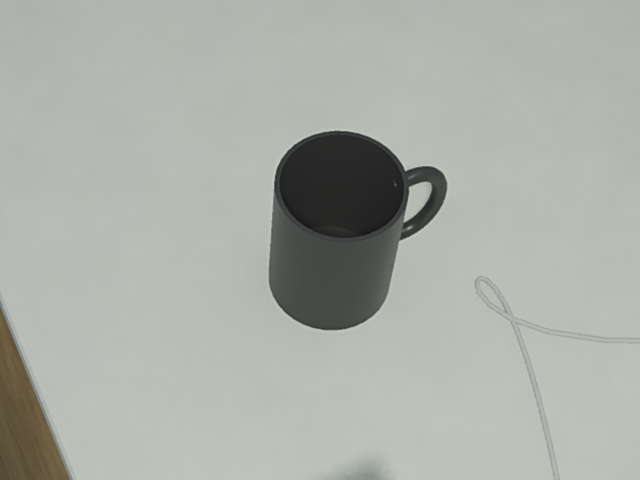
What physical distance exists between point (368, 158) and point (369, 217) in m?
0.059

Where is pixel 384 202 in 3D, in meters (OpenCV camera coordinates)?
(0.040, -0.023, 0.852)

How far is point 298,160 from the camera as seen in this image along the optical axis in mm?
825

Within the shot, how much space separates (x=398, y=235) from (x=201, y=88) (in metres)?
0.223

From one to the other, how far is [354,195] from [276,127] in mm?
107

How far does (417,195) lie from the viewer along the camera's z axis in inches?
36.50

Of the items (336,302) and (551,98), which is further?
(551,98)

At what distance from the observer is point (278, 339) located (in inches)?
33.93

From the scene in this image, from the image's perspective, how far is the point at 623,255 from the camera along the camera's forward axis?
0.912m

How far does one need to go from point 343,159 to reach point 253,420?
168mm

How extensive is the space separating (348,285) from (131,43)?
277mm

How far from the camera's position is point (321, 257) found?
79.6cm

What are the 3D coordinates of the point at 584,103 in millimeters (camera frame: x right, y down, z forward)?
(188, -97, 979)

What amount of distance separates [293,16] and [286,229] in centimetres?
26.1

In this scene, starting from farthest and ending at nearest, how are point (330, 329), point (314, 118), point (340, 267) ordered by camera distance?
point (314, 118) > point (330, 329) > point (340, 267)

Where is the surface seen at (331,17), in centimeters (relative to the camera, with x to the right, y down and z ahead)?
(0.8, -16.3, 100.6)

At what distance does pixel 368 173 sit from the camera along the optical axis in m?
0.844

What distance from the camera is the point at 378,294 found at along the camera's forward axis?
85.4 cm

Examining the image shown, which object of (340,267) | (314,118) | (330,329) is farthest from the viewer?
(314,118)

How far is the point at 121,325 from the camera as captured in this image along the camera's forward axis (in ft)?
2.822

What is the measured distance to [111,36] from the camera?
3.227ft

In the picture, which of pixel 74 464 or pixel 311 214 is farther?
pixel 311 214
